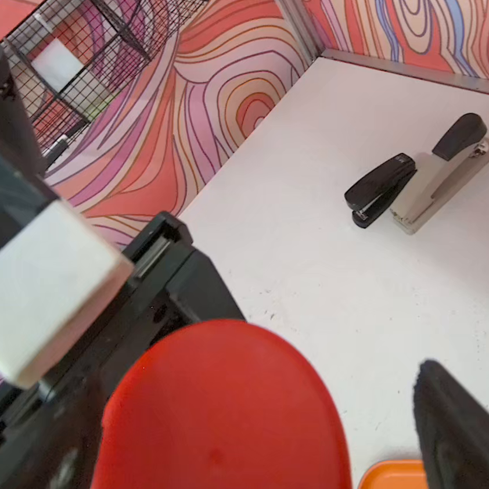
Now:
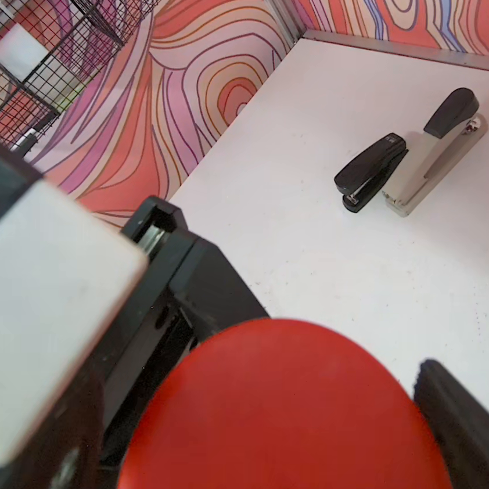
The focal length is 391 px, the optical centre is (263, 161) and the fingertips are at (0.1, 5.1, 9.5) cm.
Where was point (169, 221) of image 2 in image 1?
[175, 234]
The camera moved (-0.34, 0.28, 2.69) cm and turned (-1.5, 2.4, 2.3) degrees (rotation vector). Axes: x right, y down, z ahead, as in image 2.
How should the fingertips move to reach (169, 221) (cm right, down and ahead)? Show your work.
In image 1: (175, 234)
Lens distortion: small
With the camera's turn undone = (175, 234) rotated by (1.5, -2.4, -2.3) degrees = (161, 228)
Parallax in x = 161 - 169 = -8 px, too small to triangulate
Depth by eye ≈ 14.9 cm
Right of the camera ≈ -3.6 cm
Down from the camera ≈ 2.1 cm
From the fingertips = (right, down, depth) - fingertips = (-3.6, 2.1, 14.9) - (0.1, 5.1, 9.5) = (-3.7, -3.0, 5.4) cm
Is that point where the fingertips would close? no
